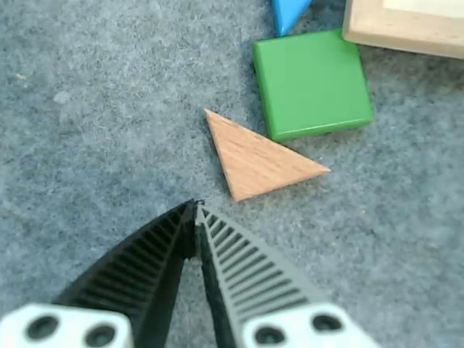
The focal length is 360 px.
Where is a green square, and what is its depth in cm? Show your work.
Pixel: (312, 79)
Endpoints: (260, 93), (363, 74)
Apparent span = √((363 − 260)² + (93 − 74)²) = 105 px
True span ≈ 3.6 cm
Depth = focal length × true span / apparent span = 360 × 3.6 / 105 = 12.3 cm
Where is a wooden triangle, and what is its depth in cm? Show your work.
Pixel: (258, 165)
Endpoints: (237, 200), (267, 138)
Apparent span = √((267 − 237)² + (200 − 138)²) = 69 px
True span ≈ 2.4 cm
Depth = focal length × true span / apparent span = 360 × 2.4 / 69 = 12.5 cm
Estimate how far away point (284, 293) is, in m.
0.082
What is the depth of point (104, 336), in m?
0.072
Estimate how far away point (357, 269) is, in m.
0.130
